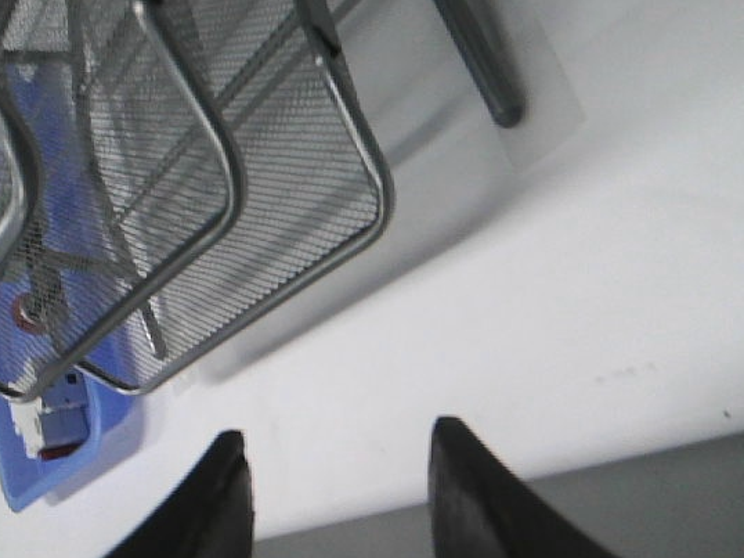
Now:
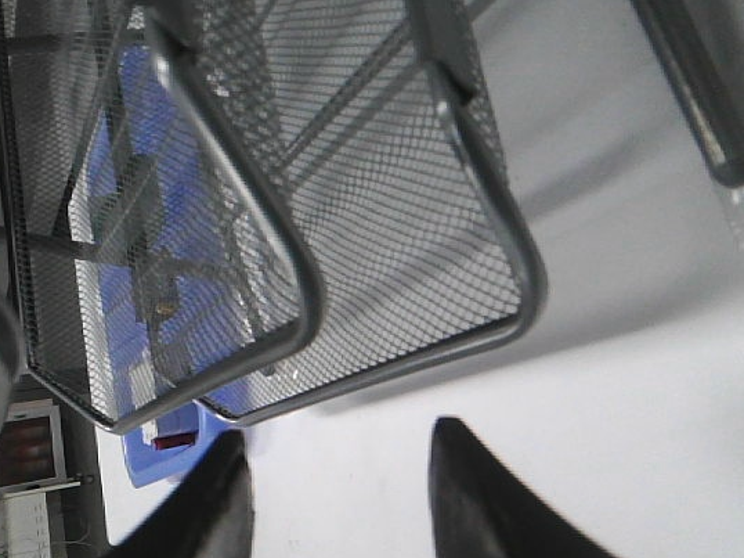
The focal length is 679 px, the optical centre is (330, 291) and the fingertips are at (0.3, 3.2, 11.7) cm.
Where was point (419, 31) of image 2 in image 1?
[300, 4]
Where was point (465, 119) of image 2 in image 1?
[335, 68]
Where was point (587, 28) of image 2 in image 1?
[407, 35]
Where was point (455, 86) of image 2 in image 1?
[326, 44]
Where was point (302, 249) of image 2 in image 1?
[229, 141]
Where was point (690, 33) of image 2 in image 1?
[476, 28]
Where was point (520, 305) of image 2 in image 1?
[377, 210]
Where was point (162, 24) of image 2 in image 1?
out of view
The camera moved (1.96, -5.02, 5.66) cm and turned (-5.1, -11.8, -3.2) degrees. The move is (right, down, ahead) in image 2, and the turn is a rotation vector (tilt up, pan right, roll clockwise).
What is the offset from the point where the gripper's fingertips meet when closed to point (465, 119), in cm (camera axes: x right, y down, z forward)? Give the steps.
In image 1: (335, 68)
Lens distortion: small
Without the rotation = (335, 68) rotated by (5.1, 11.8, 3.2) degrees = (495, -3)
Shift in y = -3 - 119 = -122 px
Pixels from centre = -3 - 291 = -294 px
Depth = (focal length * move down - pixels from centre * move ahead) / shift = (679 * (-5.02) - (-294) * 5.66) / (-122) = (-3408.58 - (-1664.04)) / (-122) = -1744.54 / (-122) = 14.3 cm
Right of the camera = (x - centre x) * depth / focal length = (465 - 330) * 14.3 / 679 = 2.8 cm
Down from the camera = (y - centre y) * depth / focal length = (119 - 291) * 14.3 / 679 = -3.6 cm
Offset = (right, down, depth) - fingertips = (2.8, -3.6, 14.3) - (0.3, 3.2, 11.7) = (2.5, -6.8, 2.6) cm
Between the fingers? no
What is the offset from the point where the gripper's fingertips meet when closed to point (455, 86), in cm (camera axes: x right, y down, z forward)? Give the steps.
In image 1: (326, 44)
Lens distortion: small
Without the rotation = (326, 44) rotated by (5.1, 11.8, 3.2) degrees = (487, -30)
Shift in y = -30 - 86 = -116 px
Pixels from centre = -30 - 291 = -321 px
Depth = (focal length * move down - pixels from centre * move ahead) / shift = (679 * (-5.02) - (-321) * 5.66) / (-116) = (-3408.58 - (-1816.86)) / (-116) = -1591.72 / (-116) = 13.7 cm
Right of the camera = (x - centre x) * depth / focal length = (455 - 330) * 13.7 / 679 = 2.5 cm
Down from the camera = (y - centre y) * depth / focal length = (86 - 291) * 13.7 / 679 = -4.1 cm
Offset = (right, down, depth) - fingertips = (2.5, -4.1, 13.7) - (0.3, 3.2, 11.7) = (2.2, -7.3, 2.0) cm
Between the fingers? no
